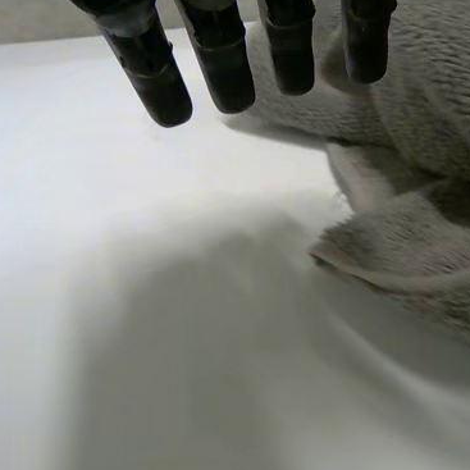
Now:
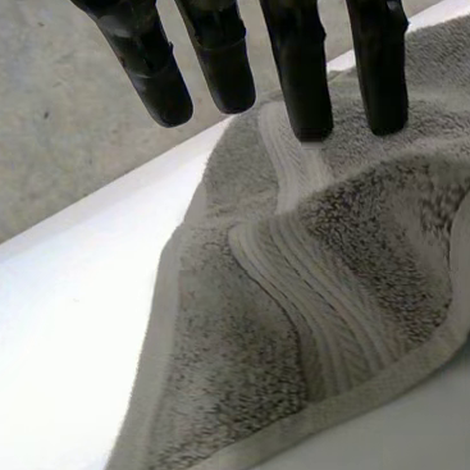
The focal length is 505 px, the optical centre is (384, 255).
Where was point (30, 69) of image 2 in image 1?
out of view
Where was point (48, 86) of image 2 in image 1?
out of view
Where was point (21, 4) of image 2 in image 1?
out of view
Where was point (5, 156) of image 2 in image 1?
out of view
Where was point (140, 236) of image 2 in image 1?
out of view
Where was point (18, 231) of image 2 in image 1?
out of view
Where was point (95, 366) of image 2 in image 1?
out of view
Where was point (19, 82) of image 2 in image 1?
out of view
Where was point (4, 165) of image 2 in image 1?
out of view
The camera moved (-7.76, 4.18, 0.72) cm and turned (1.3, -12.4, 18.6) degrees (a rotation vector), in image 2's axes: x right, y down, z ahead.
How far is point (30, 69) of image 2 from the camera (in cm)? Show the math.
Same point in image 1: out of view, so can't triangulate
Depth ~ 56.1 cm
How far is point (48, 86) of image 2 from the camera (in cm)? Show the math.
Same point in image 1: out of view, so can't triangulate
Depth ~ 57.3 cm
